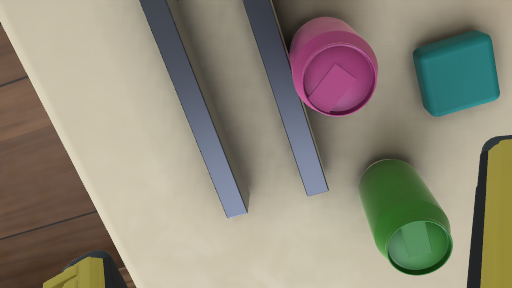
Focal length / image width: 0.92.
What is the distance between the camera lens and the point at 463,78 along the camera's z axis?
305 mm

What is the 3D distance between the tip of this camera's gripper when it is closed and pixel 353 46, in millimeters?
127

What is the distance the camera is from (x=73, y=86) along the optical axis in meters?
0.342

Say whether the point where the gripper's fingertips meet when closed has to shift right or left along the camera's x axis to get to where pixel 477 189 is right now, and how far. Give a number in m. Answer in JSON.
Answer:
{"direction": "right", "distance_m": 0.039}

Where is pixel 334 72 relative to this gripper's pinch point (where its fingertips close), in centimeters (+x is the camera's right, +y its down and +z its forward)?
(2.8, -6.4, 10.2)

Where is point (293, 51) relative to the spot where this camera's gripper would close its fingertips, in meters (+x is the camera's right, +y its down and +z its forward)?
(0.010, -0.082, 0.139)

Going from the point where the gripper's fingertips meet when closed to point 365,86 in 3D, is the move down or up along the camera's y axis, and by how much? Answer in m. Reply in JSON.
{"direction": "up", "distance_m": 0.057}

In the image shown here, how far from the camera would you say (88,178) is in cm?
37.0

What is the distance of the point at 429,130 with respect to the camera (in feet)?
1.128

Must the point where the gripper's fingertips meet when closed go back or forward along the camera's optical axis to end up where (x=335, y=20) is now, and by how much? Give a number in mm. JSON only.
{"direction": "forward", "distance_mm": 150}

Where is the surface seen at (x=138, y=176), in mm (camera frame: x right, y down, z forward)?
(-91, 25, 366)

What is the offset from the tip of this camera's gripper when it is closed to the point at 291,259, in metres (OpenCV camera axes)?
(0.017, 0.067, 0.250)

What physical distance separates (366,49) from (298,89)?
0.041m

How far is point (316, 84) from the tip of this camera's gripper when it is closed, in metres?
0.123

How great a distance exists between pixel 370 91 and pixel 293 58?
1.91 inches

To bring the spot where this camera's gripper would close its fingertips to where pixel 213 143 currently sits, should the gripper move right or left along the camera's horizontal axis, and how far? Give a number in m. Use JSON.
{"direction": "left", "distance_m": 0.040}

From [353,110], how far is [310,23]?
7.6 centimetres

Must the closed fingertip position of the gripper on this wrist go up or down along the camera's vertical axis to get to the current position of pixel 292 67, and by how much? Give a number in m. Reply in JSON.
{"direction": "up", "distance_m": 0.070}

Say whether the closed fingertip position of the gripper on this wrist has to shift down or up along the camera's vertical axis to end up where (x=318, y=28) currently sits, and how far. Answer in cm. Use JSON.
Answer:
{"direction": "up", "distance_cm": 9.2}

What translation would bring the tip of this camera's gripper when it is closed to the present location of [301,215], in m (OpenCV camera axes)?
(0.024, 0.029, 0.234)
